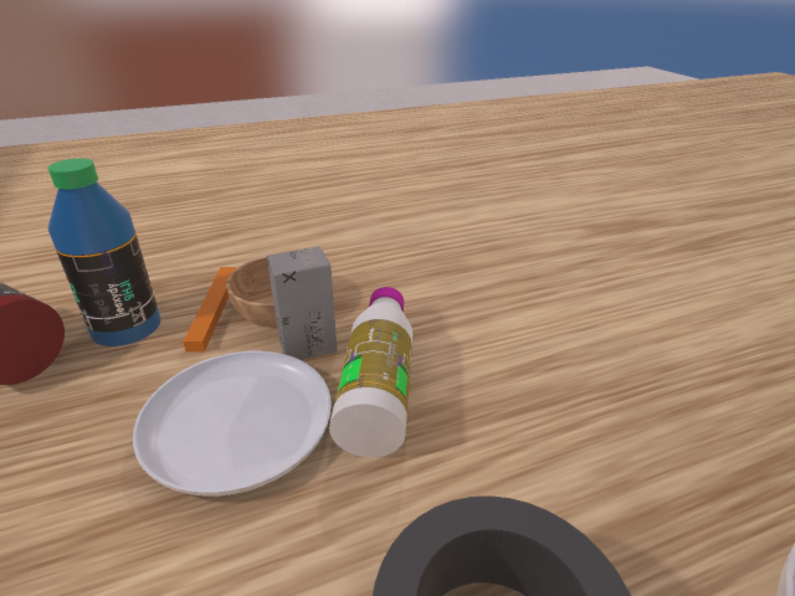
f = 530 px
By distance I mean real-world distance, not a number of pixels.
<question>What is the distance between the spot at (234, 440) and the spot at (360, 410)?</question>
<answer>10 cm</answer>
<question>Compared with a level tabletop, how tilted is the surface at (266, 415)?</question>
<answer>0°</answer>
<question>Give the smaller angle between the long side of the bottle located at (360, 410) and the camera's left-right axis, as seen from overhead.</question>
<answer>86°</answer>
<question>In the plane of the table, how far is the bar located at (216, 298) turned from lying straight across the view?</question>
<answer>89°</answer>
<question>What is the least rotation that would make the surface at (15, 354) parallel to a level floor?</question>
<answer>90°</answer>
